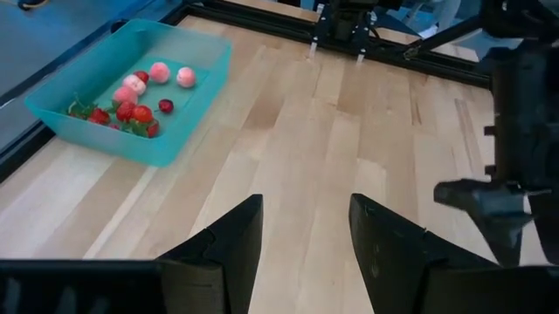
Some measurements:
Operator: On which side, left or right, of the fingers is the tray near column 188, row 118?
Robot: left
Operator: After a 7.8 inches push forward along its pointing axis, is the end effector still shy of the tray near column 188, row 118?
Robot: yes
